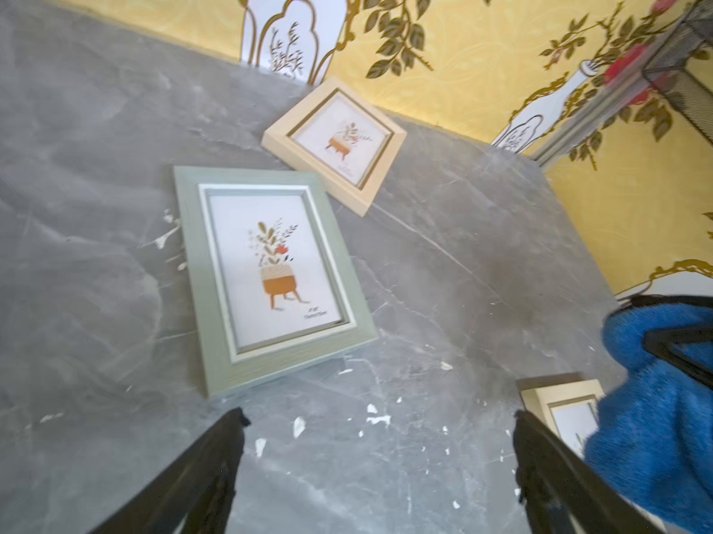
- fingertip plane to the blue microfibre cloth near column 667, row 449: 4.9 cm.
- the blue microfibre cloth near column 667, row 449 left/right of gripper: Right.
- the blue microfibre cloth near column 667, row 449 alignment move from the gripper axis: Right by 17.6 cm / down by 8.8 cm.
